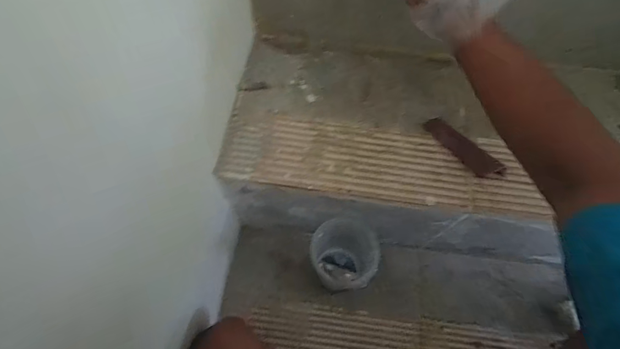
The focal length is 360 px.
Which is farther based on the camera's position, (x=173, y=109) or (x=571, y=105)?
(x=173, y=109)

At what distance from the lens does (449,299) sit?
0.595 m

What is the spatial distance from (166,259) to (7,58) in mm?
255

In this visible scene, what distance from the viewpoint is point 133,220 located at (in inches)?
16.17

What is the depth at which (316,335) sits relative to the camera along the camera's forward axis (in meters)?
0.580

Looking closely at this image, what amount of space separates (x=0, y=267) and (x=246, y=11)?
1.382 feet

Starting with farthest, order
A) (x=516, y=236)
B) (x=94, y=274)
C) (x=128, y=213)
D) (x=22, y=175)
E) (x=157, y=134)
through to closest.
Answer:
1. (x=516, y=236)
2. (x=157, y=134)
3. (x=128, y=213)
4. (x=94, y=274)
5. (x=22, y=175)

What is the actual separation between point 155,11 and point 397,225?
1.564 ft

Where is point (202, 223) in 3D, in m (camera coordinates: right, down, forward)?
(-0.144, 0.066, 0.486)

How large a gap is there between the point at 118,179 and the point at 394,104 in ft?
1.186

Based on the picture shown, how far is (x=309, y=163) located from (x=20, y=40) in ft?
1.016

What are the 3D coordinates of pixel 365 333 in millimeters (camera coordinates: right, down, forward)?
(90, 256, 582)

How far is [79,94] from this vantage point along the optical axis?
37.0 centimetres

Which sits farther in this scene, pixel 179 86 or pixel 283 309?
pixel 283 309

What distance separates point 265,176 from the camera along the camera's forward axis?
1.468ft

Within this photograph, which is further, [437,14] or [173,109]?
[173,109]

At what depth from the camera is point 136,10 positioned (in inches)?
16.68

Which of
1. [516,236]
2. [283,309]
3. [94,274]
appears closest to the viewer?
[94,274]

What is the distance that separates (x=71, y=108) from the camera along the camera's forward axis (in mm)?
360

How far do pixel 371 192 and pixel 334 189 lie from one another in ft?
0.150

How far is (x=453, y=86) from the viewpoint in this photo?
501mm

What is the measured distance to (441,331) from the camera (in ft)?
1.882

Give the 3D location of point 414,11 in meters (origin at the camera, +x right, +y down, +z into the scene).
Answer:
(0.116, -0.181, 0.391)
